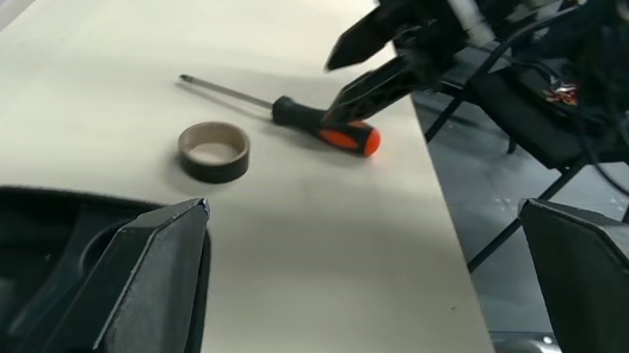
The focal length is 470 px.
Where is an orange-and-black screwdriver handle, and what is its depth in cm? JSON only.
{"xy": [357, 138], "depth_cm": 36.6}
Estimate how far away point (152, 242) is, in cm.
7.3
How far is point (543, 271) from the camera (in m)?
0.094
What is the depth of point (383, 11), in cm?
31.0
